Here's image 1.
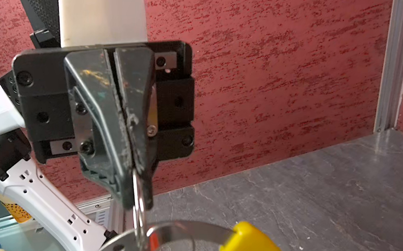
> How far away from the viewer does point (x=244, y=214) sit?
64.8cm
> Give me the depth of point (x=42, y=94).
13.4cm
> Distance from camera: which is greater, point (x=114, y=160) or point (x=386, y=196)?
point (x=386, y=196)
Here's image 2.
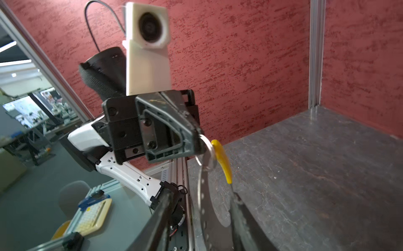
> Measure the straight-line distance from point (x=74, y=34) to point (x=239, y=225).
70.5cm
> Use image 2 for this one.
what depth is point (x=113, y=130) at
13.2cm
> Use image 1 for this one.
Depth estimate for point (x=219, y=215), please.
65.6cm
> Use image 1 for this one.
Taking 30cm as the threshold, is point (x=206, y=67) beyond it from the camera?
yes
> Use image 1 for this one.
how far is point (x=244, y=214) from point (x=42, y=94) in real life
58.5cm
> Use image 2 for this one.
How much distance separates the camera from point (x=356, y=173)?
41.4cm
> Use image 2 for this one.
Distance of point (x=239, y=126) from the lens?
74.9cm
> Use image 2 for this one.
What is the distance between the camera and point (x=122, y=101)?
12.9cm
